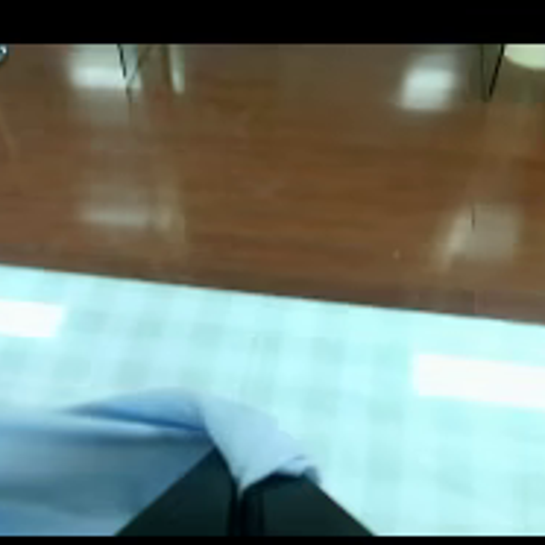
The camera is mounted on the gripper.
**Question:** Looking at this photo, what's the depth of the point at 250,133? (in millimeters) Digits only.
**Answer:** 1143

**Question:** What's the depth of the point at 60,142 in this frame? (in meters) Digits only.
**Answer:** 1.127

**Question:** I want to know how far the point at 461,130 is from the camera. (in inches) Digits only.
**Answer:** 44.8

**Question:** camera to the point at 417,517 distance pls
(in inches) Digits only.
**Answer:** 26.9

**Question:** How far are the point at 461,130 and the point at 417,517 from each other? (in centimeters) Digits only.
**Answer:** 68.2

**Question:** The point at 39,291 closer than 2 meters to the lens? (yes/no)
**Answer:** yes

